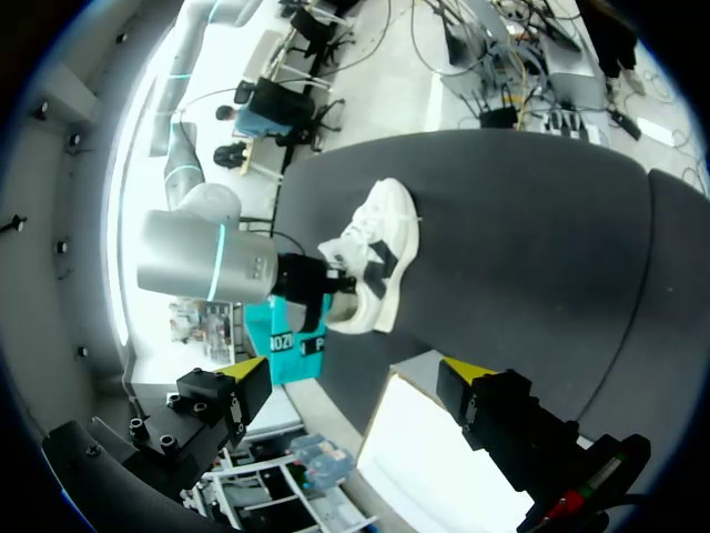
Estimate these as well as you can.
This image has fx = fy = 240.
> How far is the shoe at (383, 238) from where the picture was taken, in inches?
15.0 inches.
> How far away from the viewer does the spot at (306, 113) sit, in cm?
Somewhere near 188.2 centimeters.
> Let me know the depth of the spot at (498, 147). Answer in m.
I'd estimate 0.261 meters.
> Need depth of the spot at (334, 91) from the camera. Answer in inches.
The depth is 84.6 inches.
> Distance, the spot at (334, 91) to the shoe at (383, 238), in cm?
Just about 273.6 centimeters.
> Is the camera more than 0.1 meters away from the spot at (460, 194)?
yes
